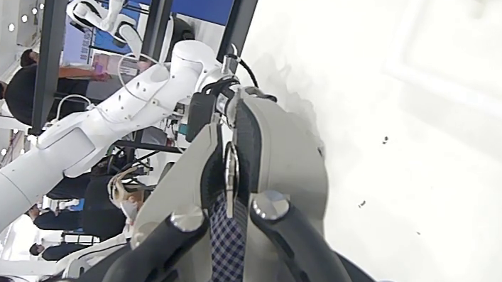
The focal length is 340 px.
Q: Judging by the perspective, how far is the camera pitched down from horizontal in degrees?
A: 27°
